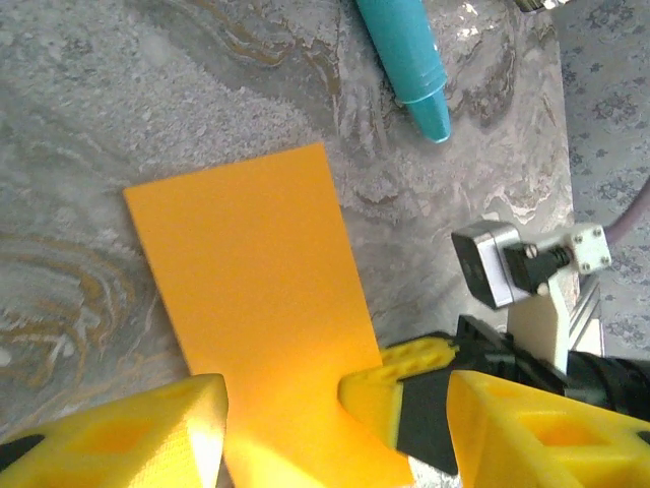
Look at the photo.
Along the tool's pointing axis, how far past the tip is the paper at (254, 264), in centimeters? 9.2
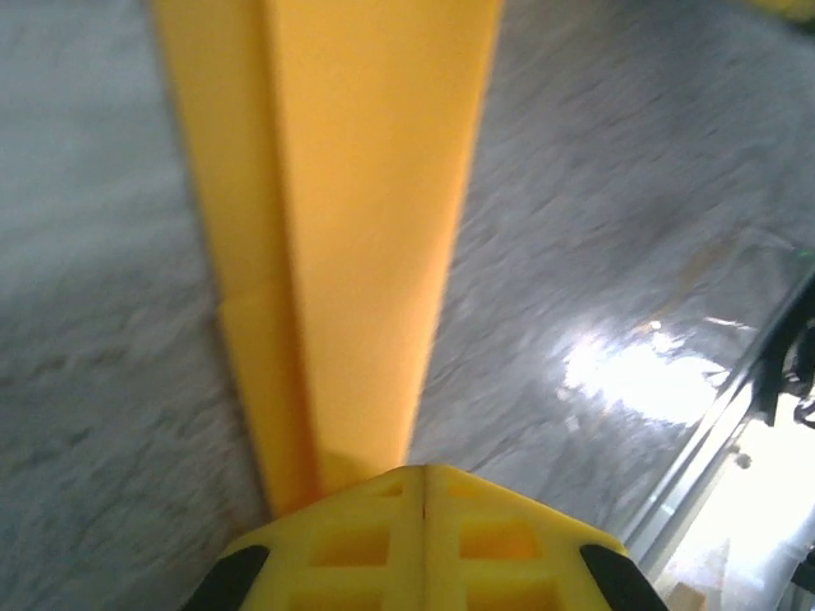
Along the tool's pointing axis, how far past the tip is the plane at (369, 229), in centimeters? 1.4
